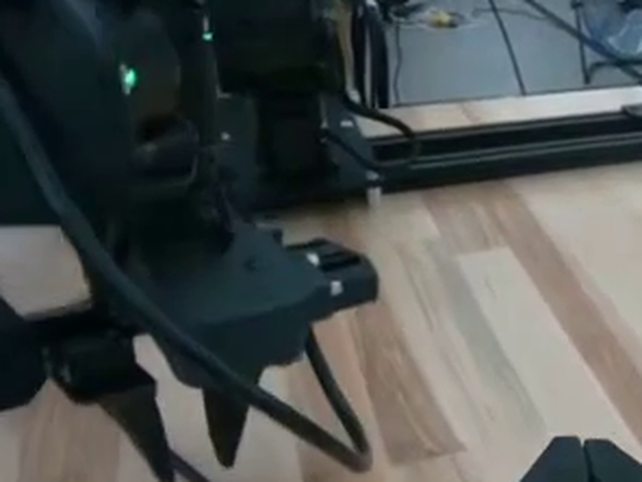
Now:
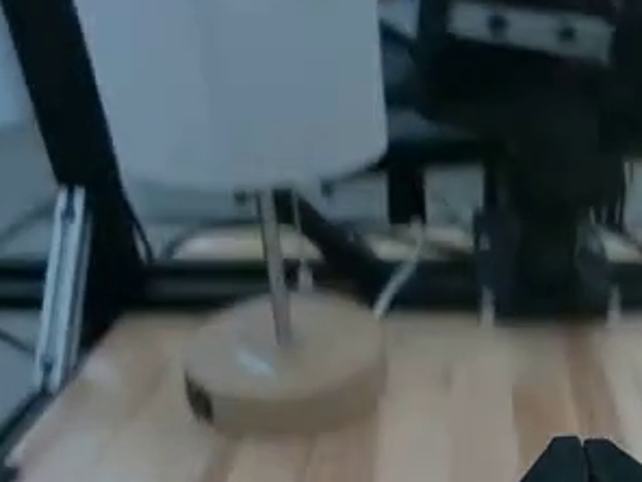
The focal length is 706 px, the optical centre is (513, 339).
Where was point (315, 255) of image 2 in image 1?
hidden
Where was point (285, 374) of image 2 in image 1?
out of view
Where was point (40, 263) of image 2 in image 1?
out of view
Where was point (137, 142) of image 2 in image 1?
out of view
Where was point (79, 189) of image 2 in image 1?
out of view
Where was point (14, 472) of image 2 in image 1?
out of view
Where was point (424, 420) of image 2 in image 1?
hidden
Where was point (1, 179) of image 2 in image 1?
out of view
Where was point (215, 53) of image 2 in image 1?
out of view
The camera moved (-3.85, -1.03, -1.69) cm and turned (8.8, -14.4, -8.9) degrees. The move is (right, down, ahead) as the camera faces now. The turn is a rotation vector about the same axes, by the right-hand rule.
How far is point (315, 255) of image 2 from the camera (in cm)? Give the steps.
In image 1: hidden, so can't triangulate
Depth ≈ 62.9 cm
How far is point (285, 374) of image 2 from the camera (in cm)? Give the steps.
In image 1: out of view, so can't triangulate
Depth ≈ 46.8 cm
